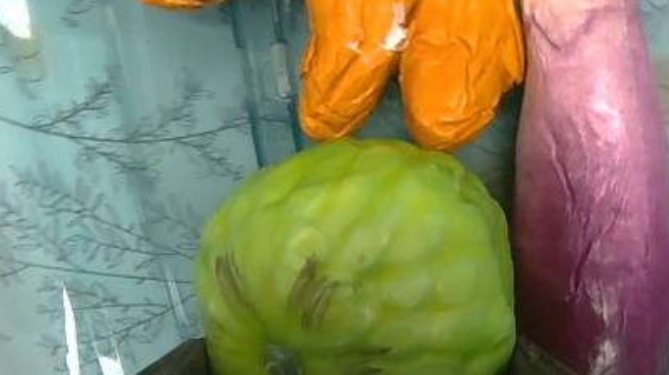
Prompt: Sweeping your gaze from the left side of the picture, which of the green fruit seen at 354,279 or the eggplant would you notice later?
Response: The eggplant

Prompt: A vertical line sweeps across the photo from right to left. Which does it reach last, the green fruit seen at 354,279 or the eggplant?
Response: The green fruit

